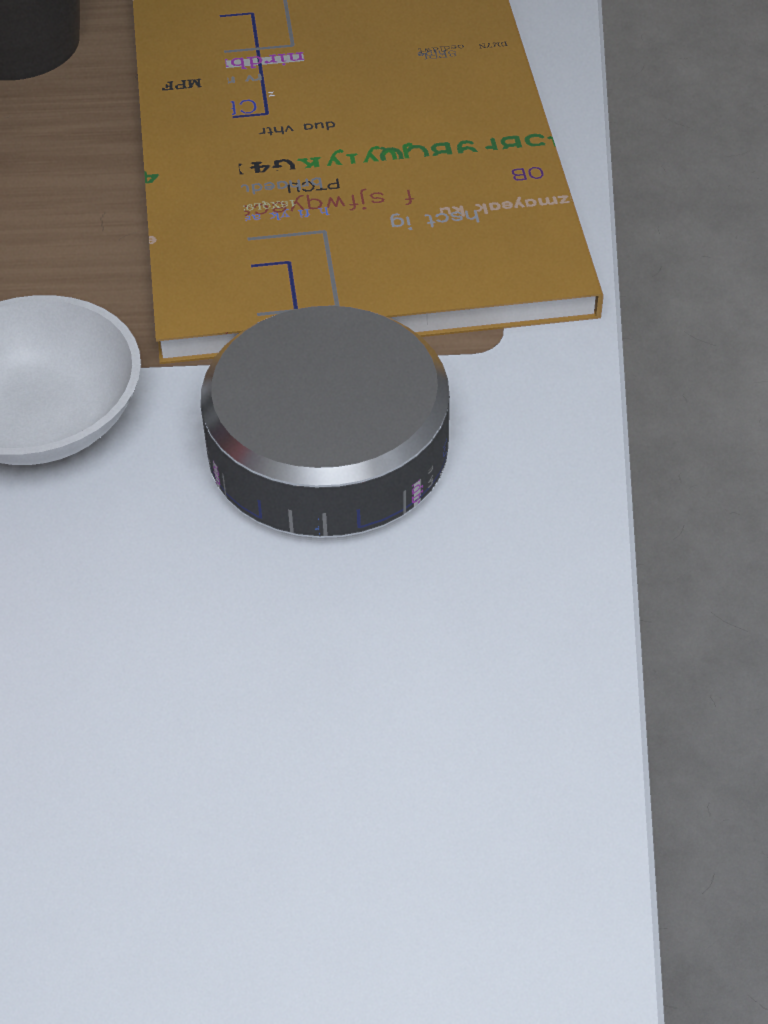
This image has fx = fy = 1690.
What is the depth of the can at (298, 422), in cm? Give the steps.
Physical span ≈ 8.2 cm
Endpoints: (203, 422), (448, 422)
Apparent span = 448 - 203 = 245 px
Depth = focal length × physical span / apparent span = 1690 × 8.2 / 245 = 56.6 cm
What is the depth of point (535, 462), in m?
0.60
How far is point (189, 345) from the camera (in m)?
0.63
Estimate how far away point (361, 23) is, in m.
0.75
